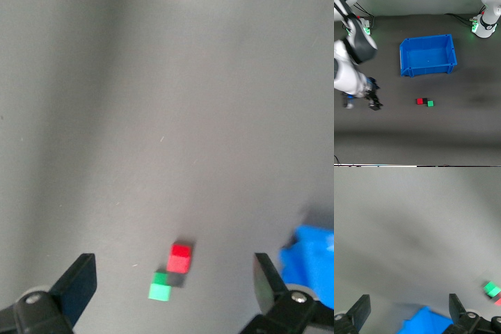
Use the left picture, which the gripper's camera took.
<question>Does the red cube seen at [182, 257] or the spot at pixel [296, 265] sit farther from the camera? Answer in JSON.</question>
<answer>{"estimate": "red cube seen at [182, 257]"}</answer>
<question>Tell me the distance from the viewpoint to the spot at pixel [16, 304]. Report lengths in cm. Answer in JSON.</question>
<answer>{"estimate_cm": 10.8}</answer>
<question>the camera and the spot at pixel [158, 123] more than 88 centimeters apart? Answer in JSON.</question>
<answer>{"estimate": false}</answer>
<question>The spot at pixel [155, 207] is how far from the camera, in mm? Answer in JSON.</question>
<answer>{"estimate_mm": 494}</answer>
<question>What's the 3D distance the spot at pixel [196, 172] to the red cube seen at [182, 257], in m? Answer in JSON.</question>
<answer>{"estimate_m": 0.158}</answer>
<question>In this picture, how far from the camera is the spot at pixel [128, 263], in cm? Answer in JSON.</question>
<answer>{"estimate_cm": 52.6}</answer>
